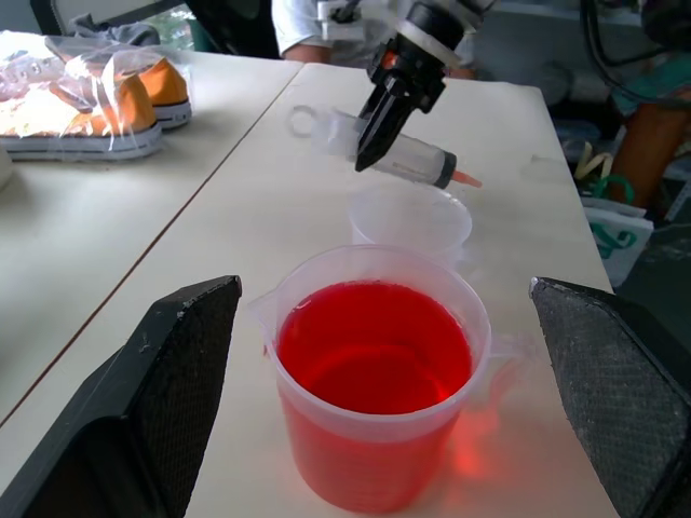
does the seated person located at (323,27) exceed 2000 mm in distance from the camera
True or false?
false
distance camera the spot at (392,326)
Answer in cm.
about 22.5 cm
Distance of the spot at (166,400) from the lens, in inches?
about 2.5 in
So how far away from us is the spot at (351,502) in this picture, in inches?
about 7.9 in
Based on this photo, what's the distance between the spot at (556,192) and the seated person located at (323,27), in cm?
about 65.5 cm
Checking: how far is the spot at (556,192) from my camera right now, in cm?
about 44.5 cm
